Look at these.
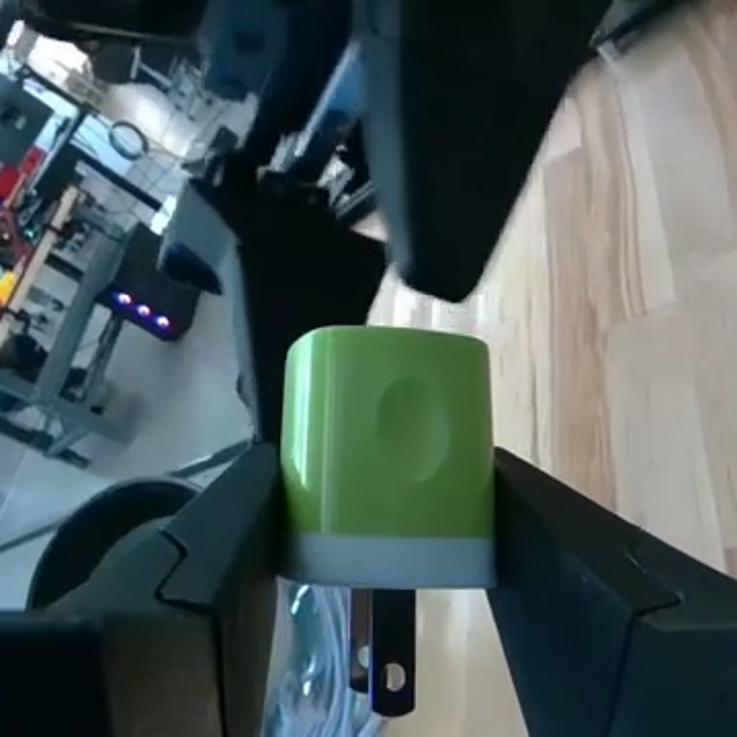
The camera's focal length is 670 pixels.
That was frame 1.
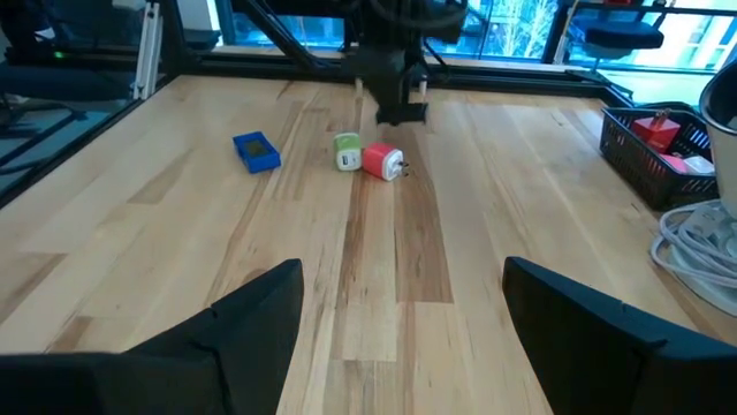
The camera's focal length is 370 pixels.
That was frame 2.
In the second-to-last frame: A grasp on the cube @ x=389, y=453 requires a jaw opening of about 3.0 cm.
